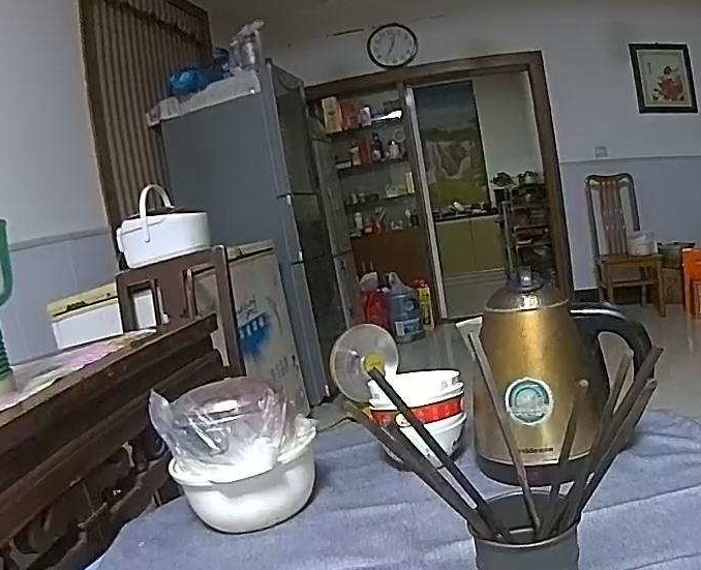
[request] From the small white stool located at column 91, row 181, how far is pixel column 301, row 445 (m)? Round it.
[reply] There isn't a small white stool in this view.
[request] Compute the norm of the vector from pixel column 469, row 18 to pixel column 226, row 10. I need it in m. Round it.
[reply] Looks like 1.8 meters.
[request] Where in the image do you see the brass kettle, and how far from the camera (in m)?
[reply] column 537, row 390, 0.6 meters
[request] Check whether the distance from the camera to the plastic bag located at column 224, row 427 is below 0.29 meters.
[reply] No.
